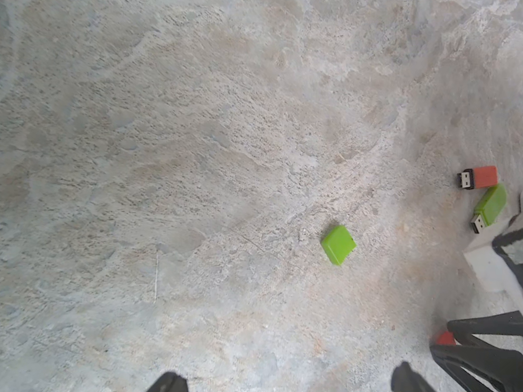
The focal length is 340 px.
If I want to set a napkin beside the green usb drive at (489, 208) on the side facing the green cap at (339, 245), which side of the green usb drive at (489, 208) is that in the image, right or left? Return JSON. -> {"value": "left"}
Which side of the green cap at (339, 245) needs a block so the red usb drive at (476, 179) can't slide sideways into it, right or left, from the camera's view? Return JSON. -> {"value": "right"}
